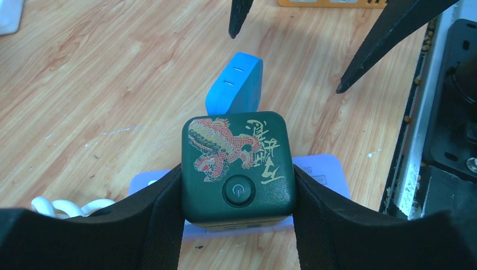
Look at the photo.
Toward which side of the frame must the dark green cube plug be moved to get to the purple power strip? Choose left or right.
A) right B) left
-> A) right
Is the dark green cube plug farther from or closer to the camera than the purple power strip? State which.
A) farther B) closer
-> B) closer
